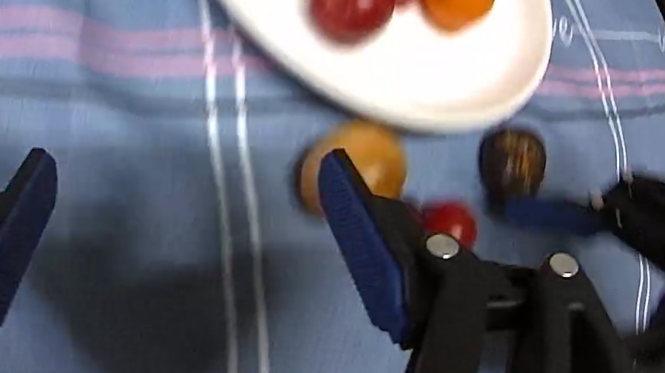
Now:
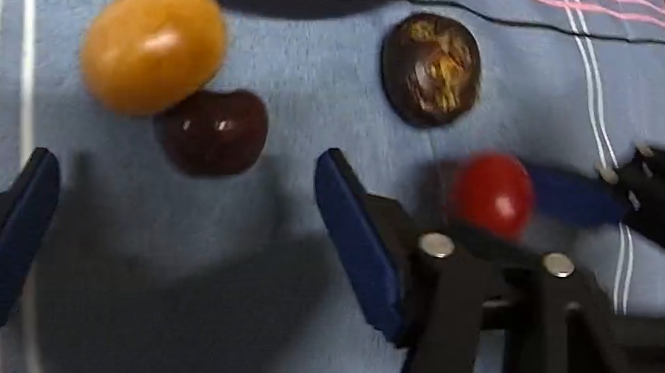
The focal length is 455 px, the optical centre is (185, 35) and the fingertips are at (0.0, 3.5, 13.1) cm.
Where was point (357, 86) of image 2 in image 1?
[466, 188]
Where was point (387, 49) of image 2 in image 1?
[486, 156]
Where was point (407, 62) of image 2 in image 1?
[500, 166]
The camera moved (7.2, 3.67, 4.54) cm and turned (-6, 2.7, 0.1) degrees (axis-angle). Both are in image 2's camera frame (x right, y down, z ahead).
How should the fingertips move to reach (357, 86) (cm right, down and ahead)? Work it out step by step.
Same point in image 1: (466, 188)
Lens distortion: too large to triangulate
Depth ≈ 16.4 cm
Right of the camera ≈ 6.6 cm
Down from the camera ≈ 1.9 cm
From the fingertips = (right, down, depth) − fingertips = (6.6, 1.9, 16.4) − (0.0, 3.5, 13.1) = (6.6, -1.6, 3.3) cm
Would the fingertips close on that exact spot? no
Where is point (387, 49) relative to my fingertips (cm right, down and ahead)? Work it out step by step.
Same point in image 1: (486, 156)
Lens distortion: too large to triangulate
Depth ≈ 16.3 cm
Right of the camera ≈ 7.8 cm
Down from the camera ≈ 0.6 cm
From the fingertips = (right, down, depth) − fingertips = (7.8, 0.6, 16.3) − (0.0, 3.5, 13.1) = (7.8, -2.9, 3.2) cm
Would the fingertips close on that exact spot? no
